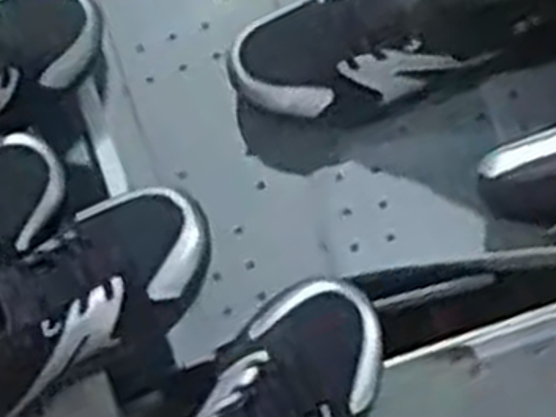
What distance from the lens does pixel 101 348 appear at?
0.699 m

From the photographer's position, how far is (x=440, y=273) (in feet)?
2.580

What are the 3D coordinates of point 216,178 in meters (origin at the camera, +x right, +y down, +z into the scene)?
(-0.044, -0.021, 0.854)

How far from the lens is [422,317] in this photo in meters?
0.816

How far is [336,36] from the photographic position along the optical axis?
2.617ft

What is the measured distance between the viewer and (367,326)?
0.723 m

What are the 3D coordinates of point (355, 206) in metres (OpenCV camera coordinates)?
(0.053, -0.001, 0.845)

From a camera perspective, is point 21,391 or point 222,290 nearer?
point 21,391

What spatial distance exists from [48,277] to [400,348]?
24.1cm

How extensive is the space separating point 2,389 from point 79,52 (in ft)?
0.728

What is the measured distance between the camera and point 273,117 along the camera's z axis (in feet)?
2.809

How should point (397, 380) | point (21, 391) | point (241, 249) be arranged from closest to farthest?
1. point (21, 391)
2. point (397, 380)
3. point (241, 249)

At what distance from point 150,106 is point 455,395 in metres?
0.295

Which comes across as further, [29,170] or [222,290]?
[222,290]

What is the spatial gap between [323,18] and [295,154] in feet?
0.338

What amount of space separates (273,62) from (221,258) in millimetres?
143

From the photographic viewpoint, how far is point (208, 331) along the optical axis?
2.722 feet

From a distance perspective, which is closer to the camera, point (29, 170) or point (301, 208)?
point (29, 170)

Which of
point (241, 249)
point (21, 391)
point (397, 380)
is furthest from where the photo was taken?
point (241, 249)

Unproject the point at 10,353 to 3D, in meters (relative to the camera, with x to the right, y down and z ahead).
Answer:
(-0.148, 0.080, 0.657)

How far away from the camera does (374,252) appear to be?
2.750ft

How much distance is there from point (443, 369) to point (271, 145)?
0.199 m

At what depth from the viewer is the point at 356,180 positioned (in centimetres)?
84.6
